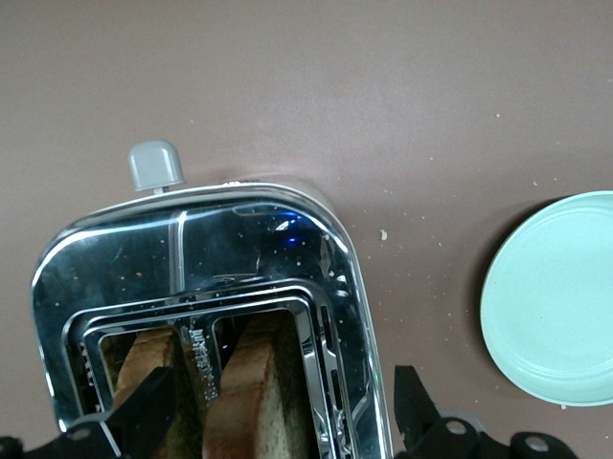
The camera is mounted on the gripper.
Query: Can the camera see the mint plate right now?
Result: yes
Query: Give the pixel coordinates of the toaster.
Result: (206,249)
